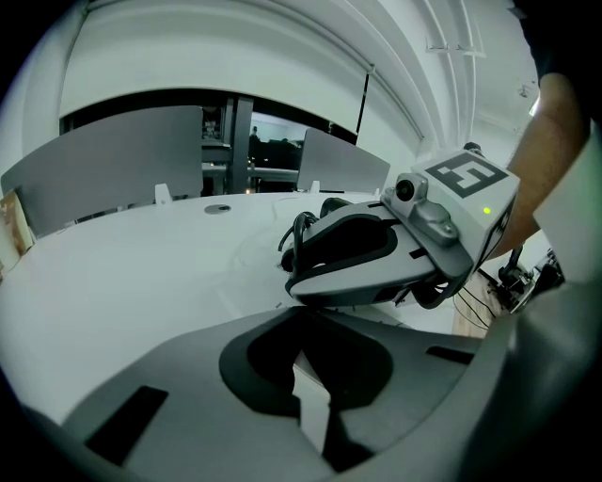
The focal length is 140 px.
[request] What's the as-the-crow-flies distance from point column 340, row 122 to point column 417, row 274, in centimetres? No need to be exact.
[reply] About 109 cm apart.
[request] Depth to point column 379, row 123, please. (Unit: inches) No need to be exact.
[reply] It's roughly 37 in from the lens.
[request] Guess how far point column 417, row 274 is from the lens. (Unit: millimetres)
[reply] About 70 mm.
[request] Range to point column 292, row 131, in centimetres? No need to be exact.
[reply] Point column 292, row 131 sits about 73 cm away.
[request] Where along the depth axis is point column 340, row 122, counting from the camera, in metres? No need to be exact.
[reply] Looks like 0.77 m.
